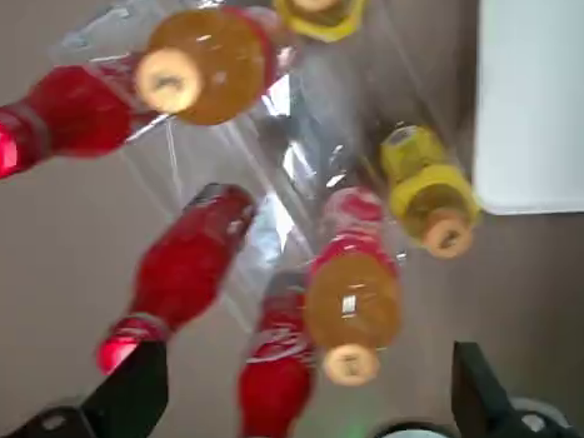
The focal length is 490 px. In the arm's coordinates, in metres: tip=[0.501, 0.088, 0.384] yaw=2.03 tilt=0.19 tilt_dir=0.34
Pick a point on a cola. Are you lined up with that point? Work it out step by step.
Cola: at (264, 392)
Spot straight below the gripper: (345, 126)
Error right in the image ≈ -0.043 m
Error up in the image ≈ -0.115 m
Image right, in the arm's axes = (cos(yaw), sin(yaw)) = (cos(2.03), sin(2.03)) = (-0.443, 0.896)
Image up, in the arm's axes = (-sin(yaw), cos(yaw)) = (-0.896, -0.443)
Move = error right × image right + error up × image up = -0.043 × (-0.443, 0.896) + (-0.115) × (-0.896, -0.443) = (0.122, 0.012) m
New position = tip + move = (0.501, 0.088) + (0.122, 0.012) = (0.623, 0.100) m
Length of the move = √(0.122² + 0.012²) = 0.123 m
Lined up (within 0.02 m)? 0.123 ≥ 0.02, so no
